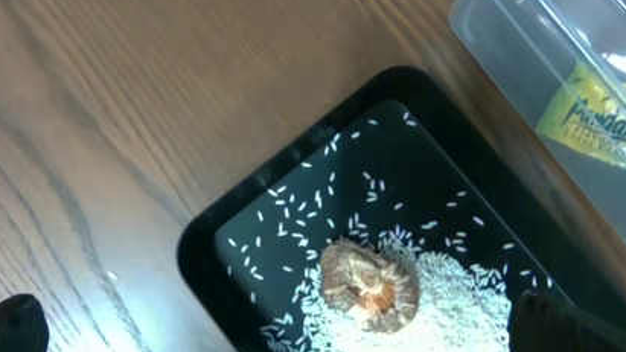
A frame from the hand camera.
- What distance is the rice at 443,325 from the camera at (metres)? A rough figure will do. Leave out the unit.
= 0.32
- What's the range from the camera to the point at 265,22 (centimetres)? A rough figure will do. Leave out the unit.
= 34
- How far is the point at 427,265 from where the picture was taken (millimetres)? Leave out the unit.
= 325
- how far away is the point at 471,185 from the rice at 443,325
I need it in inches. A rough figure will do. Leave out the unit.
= 4
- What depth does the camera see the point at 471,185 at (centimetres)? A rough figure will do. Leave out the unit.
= 33
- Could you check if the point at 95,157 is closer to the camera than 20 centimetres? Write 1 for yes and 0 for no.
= 0
